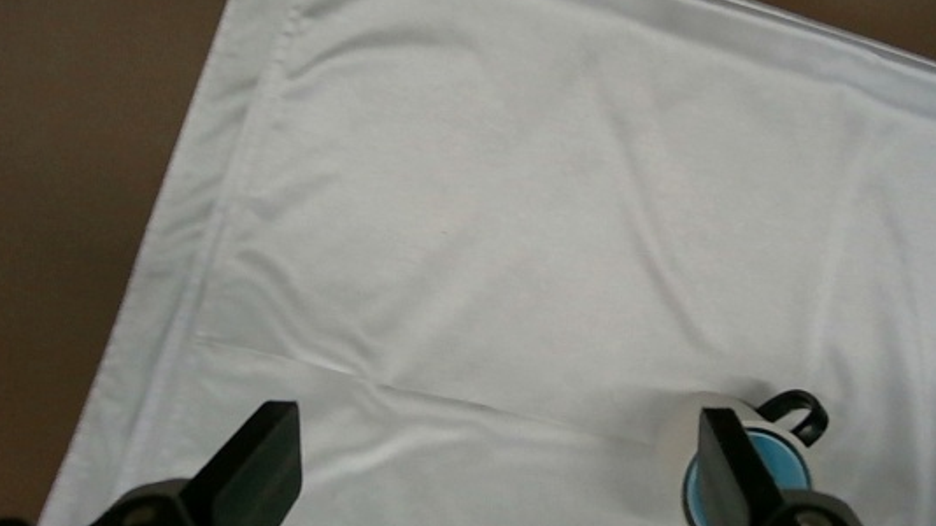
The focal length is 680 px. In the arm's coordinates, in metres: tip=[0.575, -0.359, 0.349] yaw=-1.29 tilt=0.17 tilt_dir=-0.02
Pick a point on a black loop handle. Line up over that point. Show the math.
Black loop handle: pixel (793, 400)
Going straight down, the gripper lands at: (509, 297)
Gap right in the picture: about 0.205 m
Gap up in the picture: about -0.077 m
Picture right, in the arm's axes = (cos(yaw), sin(yaw)) = (cos(-1.29), sin(-1.29)) = (0.277, -0.961)
Picture up, in the arm's axes = (-sin(yaw), cos(yaw)) = (0.961, 0.277)
Move = gap right * picture right + gap up * picture up = 0.205 * (0.277, -0.961) + (-0.077) * (0.961, 0.277) = (-0.017, -0.218) m
Goal = tip + move = (0.575, -0.359) + (-0.017, -0.218) = (0.558, -0.577) m
Distance to move = sqrt((-0.017)^2 + (-0.218)^2) = 0.219 m
Lined up to begin with (within 0.02 m)? 0.219 >= 0.02, so no
